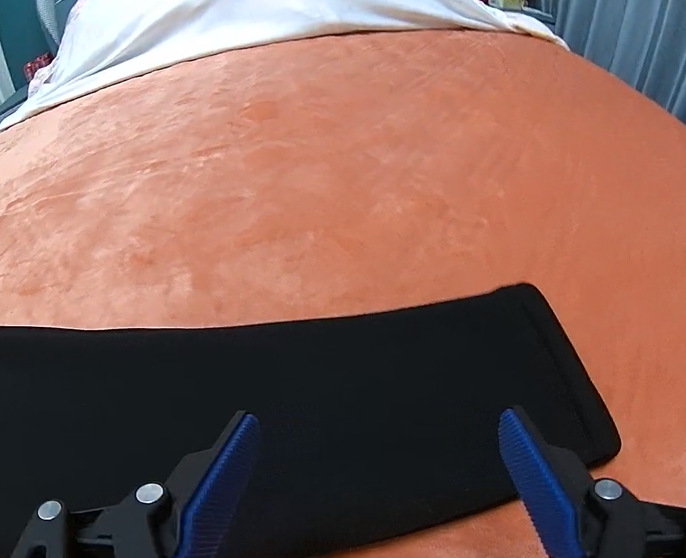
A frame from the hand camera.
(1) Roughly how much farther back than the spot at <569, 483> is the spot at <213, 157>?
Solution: ~34.7 cm.
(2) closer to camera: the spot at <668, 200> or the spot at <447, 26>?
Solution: The spot at <668, 200>.
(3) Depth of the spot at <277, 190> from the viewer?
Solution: ~35.5 cm.
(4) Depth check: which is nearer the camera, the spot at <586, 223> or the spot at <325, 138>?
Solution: The spot at <586, 223>.
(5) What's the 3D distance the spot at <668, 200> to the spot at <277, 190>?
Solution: ~45.6 cm.
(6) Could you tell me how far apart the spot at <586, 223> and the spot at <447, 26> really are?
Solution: ~84.5 cm.
